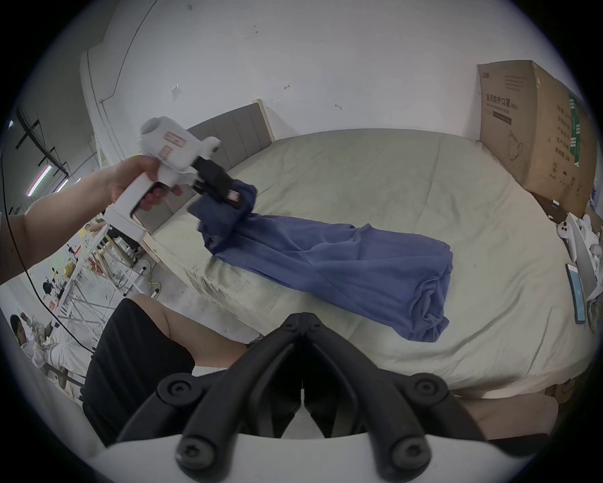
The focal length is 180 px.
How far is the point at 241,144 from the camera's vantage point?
104.8 cm

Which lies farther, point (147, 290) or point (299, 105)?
point (147, 290)

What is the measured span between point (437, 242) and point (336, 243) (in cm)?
16.7

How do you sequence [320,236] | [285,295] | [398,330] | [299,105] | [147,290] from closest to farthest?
1. [398,330]
2. [285,295]
3. [320,236]
4. [299,105]
5. [147,290]

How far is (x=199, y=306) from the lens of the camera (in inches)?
35.43

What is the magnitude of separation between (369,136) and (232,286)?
0.937m

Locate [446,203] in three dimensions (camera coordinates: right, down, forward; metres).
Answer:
(0.339, -0.089, 0.321)

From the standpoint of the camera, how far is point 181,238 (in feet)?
1.719

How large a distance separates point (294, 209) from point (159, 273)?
155.9 centimetres

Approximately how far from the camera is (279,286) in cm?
29.4

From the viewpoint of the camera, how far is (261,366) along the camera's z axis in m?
0.059

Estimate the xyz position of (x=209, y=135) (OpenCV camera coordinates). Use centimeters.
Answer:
(-53.8, -62.8, 83.9)

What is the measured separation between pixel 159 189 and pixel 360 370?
340 millimetres

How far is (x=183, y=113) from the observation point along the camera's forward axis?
4.687ft

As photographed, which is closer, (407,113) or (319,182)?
(319,182)

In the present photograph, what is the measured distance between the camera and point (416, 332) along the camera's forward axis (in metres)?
0.169

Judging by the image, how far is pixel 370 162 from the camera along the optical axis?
0.547 meters

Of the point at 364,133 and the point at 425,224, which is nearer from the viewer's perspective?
the point at 425,224

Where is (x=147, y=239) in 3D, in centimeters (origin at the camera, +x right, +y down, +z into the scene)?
(-78.8, -1.2, 69.1)

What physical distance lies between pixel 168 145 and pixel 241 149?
1.007m

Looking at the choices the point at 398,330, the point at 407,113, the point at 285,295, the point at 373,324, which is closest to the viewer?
the point at 398,330

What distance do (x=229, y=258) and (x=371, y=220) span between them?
0.306 m

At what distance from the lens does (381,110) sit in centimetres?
83.4
